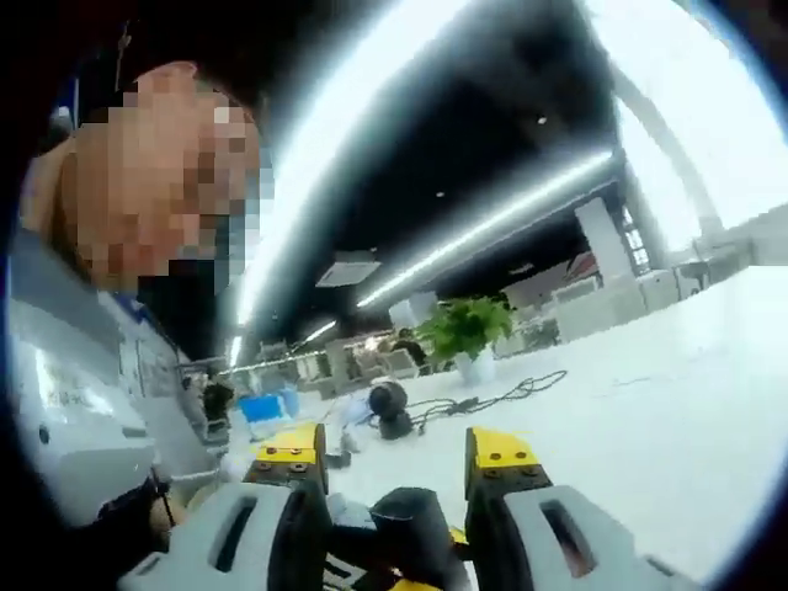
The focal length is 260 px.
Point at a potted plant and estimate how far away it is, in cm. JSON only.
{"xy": [463, 329], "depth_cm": 86.7}
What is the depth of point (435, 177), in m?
2.739
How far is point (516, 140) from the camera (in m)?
2.323
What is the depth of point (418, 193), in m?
2.938
